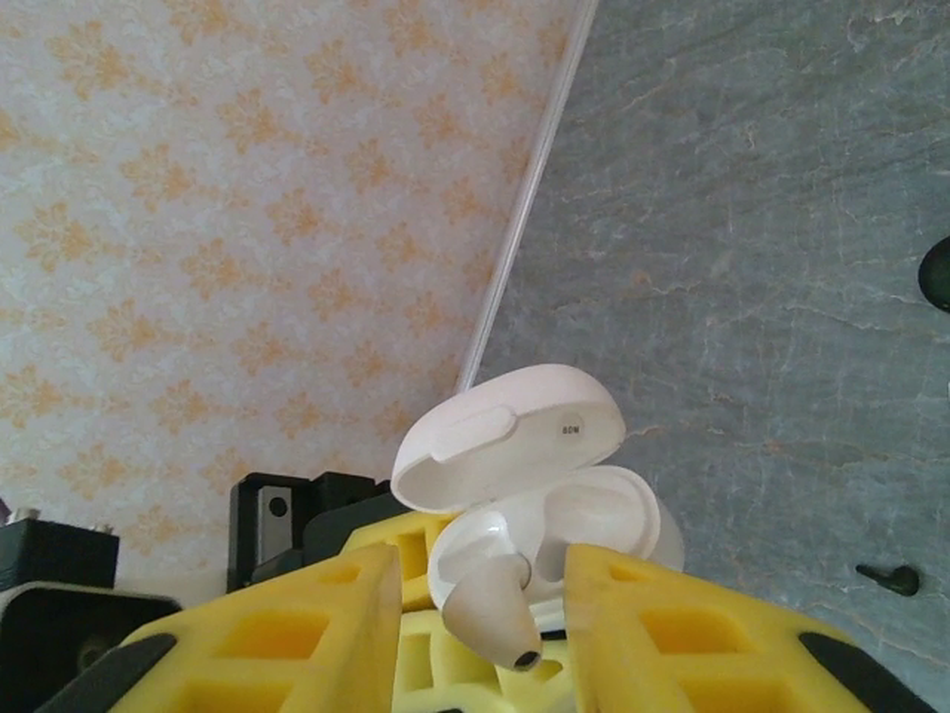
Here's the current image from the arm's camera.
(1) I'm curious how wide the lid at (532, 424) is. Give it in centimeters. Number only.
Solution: 2.2
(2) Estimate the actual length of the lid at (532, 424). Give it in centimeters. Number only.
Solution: 4.3
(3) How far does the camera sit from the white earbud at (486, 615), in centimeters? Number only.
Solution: 9.0
